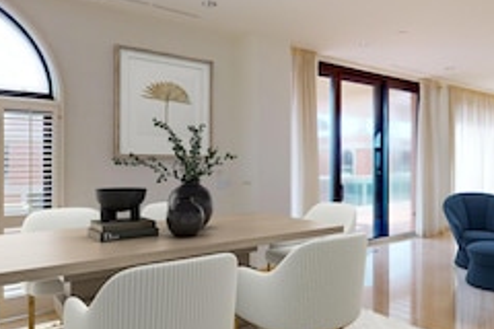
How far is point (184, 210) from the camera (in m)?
2.303
